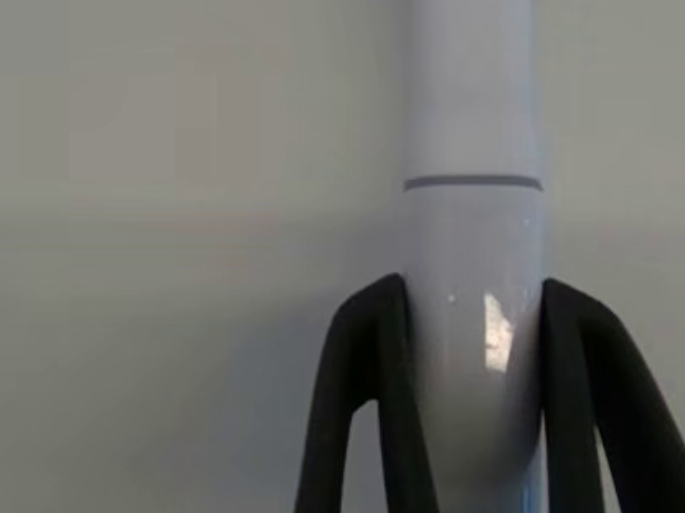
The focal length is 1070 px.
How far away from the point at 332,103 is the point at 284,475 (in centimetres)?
5.0

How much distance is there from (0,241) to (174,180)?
0.080 ft

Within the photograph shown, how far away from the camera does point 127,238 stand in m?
0.143

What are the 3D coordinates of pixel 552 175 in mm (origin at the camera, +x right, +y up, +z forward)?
(28, 10, 141)

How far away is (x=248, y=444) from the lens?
0.462 feet

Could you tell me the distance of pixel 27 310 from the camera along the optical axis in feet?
0.471

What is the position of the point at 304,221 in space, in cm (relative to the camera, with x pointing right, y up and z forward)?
(-0.5, 0.4, 14.2)

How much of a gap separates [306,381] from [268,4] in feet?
0.163

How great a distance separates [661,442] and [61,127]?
0.293ft

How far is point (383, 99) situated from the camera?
0.142m

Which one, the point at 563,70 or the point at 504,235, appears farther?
the point at 563,70

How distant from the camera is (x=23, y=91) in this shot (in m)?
0.145

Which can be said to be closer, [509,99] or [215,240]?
[509,99]

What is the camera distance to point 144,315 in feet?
0.468

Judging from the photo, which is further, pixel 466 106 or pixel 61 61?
pixel 61 61

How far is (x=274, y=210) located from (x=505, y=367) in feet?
0.142

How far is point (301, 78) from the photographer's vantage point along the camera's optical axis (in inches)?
5.64

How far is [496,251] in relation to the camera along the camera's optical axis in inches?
4.51

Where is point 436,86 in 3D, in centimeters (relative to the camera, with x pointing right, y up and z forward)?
(1.1, 1.9, 12.0)

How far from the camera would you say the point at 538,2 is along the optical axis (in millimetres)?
142
